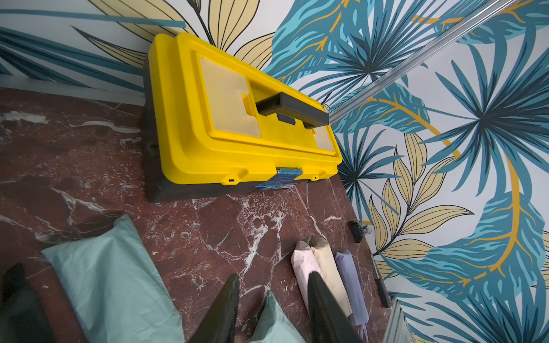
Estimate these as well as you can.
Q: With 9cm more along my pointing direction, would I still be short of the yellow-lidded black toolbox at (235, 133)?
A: yes
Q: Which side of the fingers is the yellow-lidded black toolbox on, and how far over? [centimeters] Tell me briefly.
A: From here, 4.4cm left.
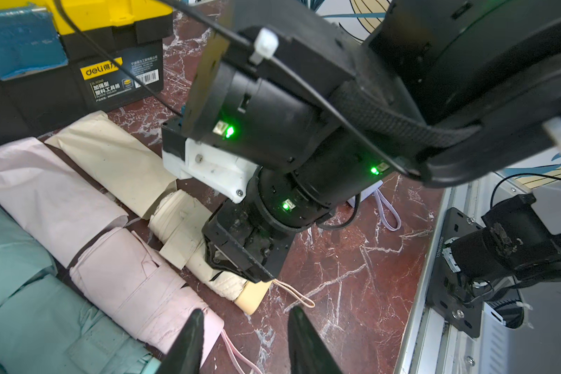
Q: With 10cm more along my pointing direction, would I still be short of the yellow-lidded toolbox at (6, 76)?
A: yes
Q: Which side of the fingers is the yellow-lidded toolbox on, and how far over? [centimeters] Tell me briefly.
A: From here, 24.5cm left.
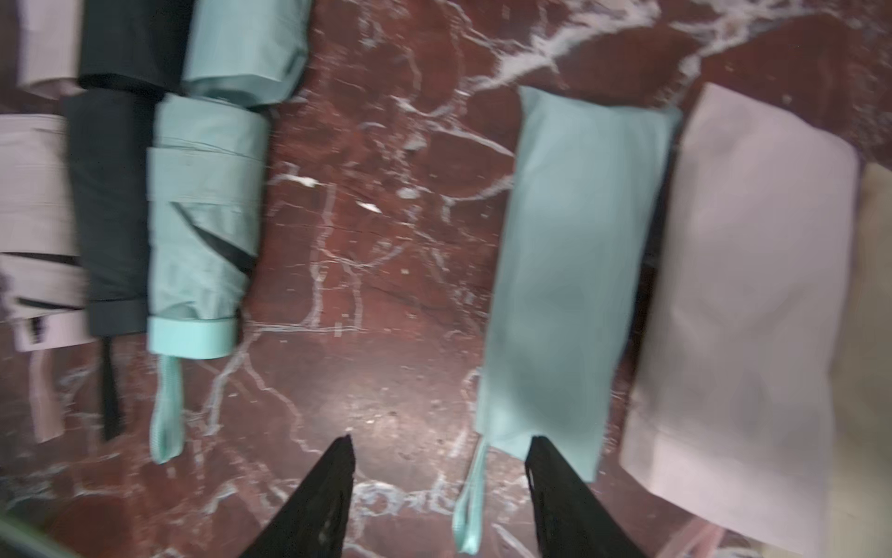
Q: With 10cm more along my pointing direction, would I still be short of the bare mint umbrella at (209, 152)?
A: yes
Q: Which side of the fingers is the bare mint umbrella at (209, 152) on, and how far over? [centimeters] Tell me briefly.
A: From here, 14.7cm left.
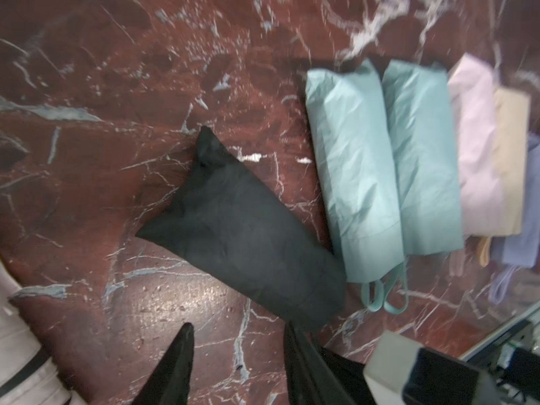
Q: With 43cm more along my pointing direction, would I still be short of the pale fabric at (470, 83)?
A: no
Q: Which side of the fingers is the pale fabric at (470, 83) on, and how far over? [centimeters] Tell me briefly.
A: From here, 23.0cm right.
